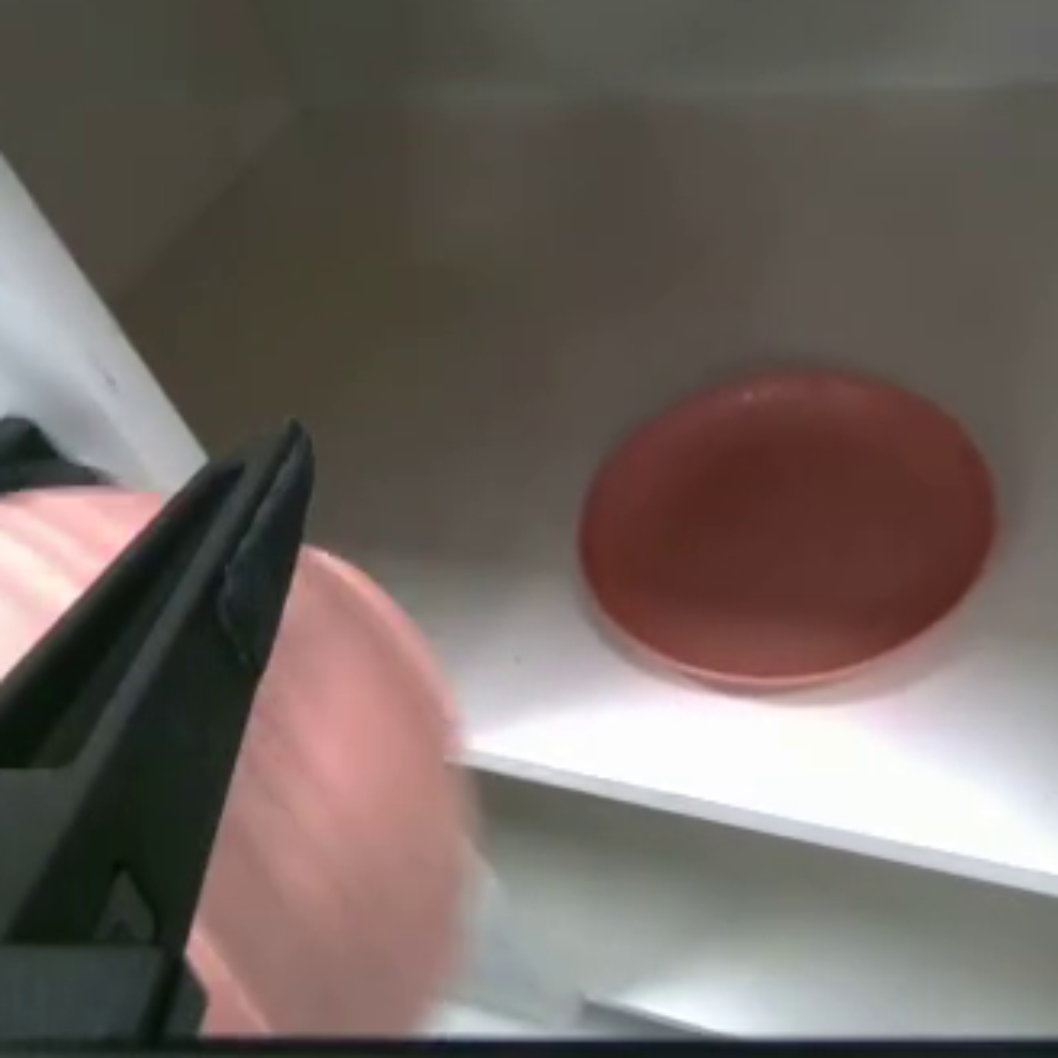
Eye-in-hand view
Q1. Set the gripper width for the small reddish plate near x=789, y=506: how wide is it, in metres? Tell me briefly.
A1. The width across the small reddish plate near x=789, y=506 works out to 0.150 m.

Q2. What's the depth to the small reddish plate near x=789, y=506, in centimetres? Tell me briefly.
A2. In this image, the depth of the small reddish plate near x=789, y=506 is roughly 39.9 cm.

